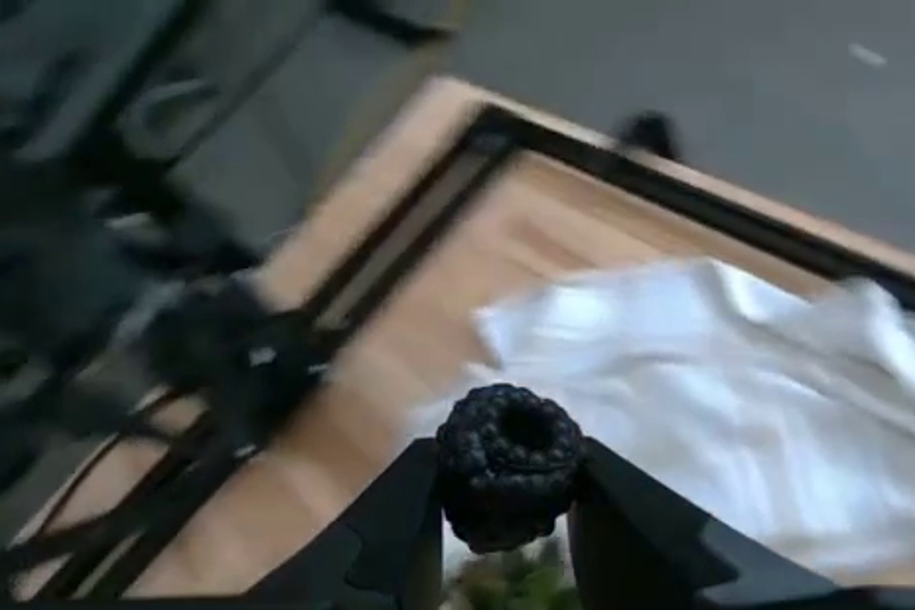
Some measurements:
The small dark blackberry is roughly 0.8 inches across.
